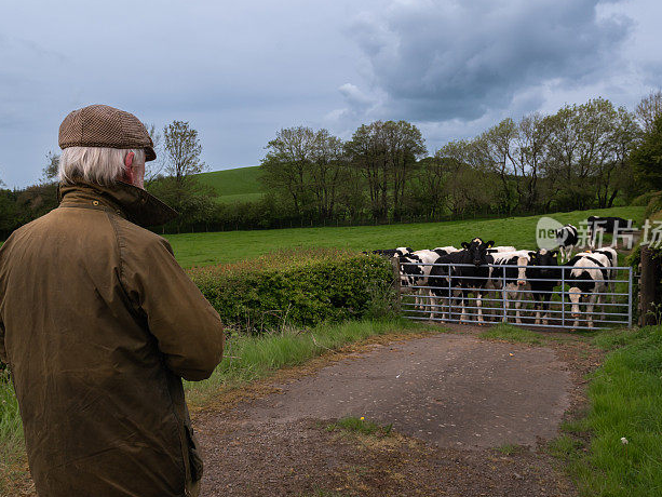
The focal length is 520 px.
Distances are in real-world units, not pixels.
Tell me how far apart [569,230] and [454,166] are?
29.9 m

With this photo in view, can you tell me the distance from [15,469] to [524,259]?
10.9 metres

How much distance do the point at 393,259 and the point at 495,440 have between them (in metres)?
7.30

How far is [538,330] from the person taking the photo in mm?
11192

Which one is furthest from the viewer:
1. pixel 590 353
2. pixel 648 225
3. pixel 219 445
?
pixel 648 225

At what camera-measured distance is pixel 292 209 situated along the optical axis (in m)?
51.5

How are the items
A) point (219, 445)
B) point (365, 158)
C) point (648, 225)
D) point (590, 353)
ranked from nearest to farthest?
point (219, 445)
point (590, 353)
point (648, 225)
point (365, 158)

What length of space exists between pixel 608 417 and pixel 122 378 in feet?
14.6

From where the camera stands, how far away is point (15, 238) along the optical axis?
2002mm

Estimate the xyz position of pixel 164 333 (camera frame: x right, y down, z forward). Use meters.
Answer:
(-0.58, 0.30, 1.85)

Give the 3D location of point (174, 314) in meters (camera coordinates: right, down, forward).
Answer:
(-0.55, 0.23, 1.84)

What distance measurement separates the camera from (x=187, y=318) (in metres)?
1.87

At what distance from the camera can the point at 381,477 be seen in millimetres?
3868

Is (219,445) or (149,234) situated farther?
(219,445)

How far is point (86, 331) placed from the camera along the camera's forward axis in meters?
1.82

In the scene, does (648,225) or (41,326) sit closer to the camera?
(41,326)

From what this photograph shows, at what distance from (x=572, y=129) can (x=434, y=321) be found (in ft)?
139

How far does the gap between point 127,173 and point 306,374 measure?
5.01 metres

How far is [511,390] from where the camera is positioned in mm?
5896

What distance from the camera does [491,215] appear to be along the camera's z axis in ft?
160

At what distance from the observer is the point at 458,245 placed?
80.8 ft

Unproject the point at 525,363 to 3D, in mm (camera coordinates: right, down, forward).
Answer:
(2719, 1604, 7221)

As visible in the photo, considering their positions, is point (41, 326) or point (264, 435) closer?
point (41, 326)
